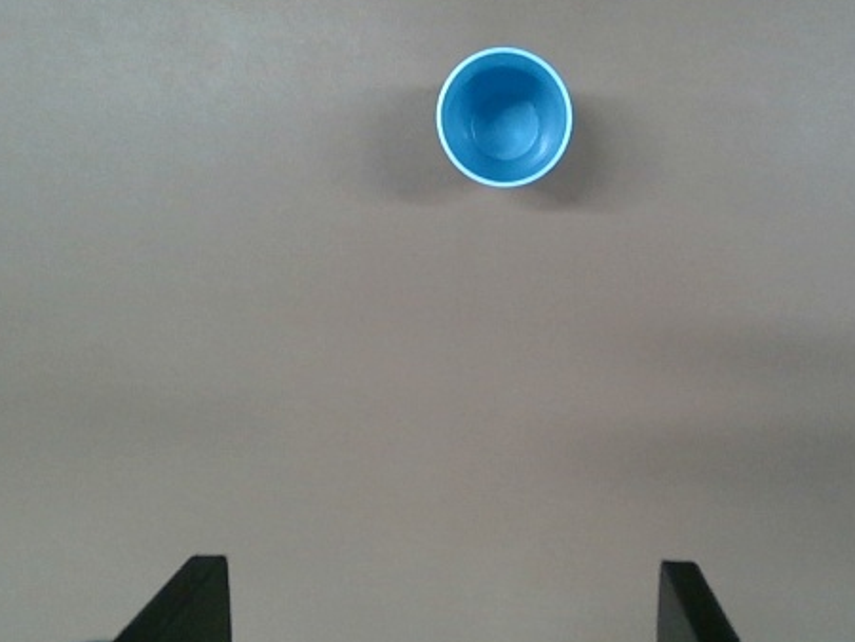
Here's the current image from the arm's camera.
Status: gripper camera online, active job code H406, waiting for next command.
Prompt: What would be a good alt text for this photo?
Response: A round blue cup seen from above on a plain greyish-beige surface.

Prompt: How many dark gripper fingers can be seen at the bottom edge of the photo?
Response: Two dark gripper fingers are visible.

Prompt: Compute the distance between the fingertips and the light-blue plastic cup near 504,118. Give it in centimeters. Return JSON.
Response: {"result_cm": 40.6}

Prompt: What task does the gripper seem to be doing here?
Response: Possibly approaching a cup to pick it up

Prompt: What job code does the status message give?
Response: The active job code is H406.

